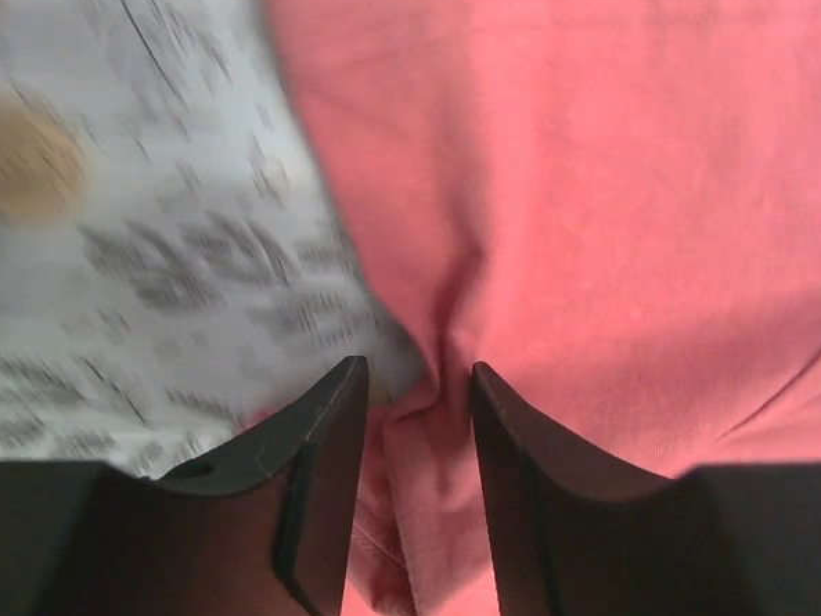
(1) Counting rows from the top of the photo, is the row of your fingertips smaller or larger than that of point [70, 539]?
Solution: smaller
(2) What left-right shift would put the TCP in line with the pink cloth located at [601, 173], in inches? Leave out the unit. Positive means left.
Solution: -2.0
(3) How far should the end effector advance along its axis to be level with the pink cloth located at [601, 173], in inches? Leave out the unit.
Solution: 1.6
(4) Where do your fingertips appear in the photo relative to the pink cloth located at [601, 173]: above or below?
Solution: below
